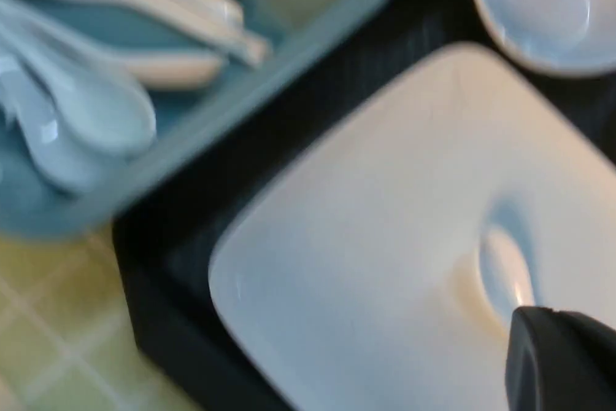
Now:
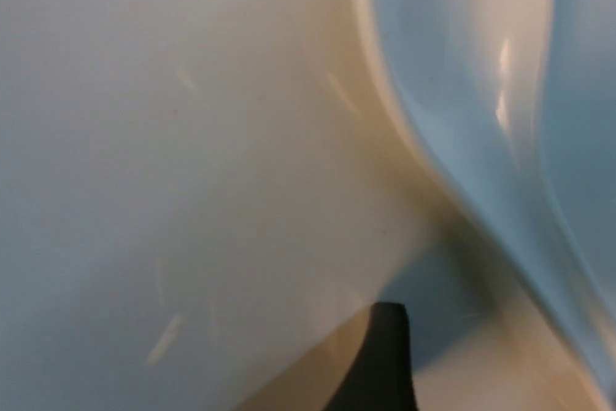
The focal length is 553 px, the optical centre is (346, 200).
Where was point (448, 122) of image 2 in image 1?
[512, 310]
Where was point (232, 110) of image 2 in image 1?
[445, 317]
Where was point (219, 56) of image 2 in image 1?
[439, 301]
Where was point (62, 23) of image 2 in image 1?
[397, 299]
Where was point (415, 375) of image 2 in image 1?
on the gripper
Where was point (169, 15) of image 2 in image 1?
[424, 292]
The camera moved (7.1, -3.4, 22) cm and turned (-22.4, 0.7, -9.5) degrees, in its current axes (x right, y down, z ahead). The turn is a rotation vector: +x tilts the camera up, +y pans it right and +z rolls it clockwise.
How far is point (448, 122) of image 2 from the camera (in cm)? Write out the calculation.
Same point in image 1: (512, 310)
Lens distortion: small
Corrected for the turn = (512, 310) rotated by (22.4, -0.7, 9.5) degrees = (501, 117)
Parallax in x = 501 − 448 = 53 px
Pixels from centre = 501 − 346 = 155 px
Depth = (focal length × move right − pixels from centre × move ahead) / parallax = (553 × 7.1 − 155 × 22) / 53 = (3926.3 − 3410) / 53 = 516.3 / 53 = 9.7 cm
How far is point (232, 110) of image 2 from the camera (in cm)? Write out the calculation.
Same point in image 1: (445, 317)
Lens distortion: small
Corrected for the turn = (445, 317) rotated by (22.4, -0.7, 9.5) degrees = (435, 113)
Parallax in x = 435 − 232 = 203 px
Pixels from centre = 435 − 346 = 89 px
Depth = (focal length × move right − pixels from centre × move ahead) / parallax = (553 × 7.1 − 89 × 22) / 203 = (3926.3 − 1958) / 203 = 1968.3 / 203 = 9.7 cm
